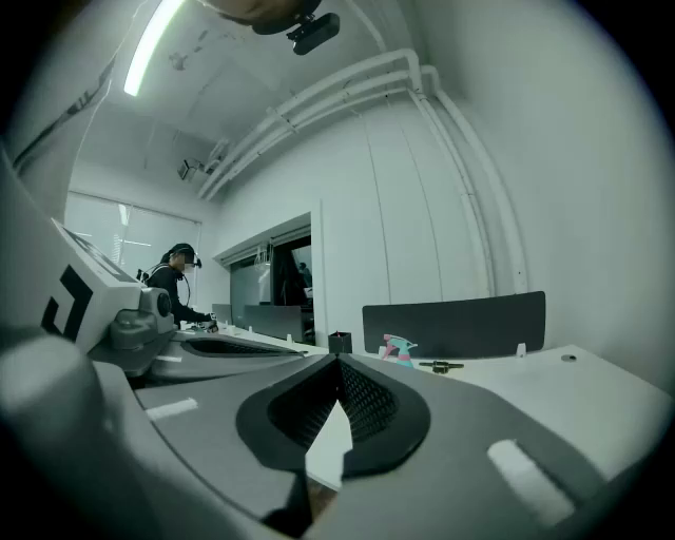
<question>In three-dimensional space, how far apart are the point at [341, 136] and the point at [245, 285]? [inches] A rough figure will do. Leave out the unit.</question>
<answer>83</answer>
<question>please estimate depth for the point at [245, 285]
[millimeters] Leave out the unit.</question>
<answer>2029</answer>
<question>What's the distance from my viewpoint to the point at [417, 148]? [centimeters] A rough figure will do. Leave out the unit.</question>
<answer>87</answer>
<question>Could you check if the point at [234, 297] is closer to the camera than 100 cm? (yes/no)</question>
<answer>No.</answer>
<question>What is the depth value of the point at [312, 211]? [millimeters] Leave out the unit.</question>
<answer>1196</answer>
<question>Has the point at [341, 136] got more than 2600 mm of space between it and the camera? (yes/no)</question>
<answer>No.</answer>
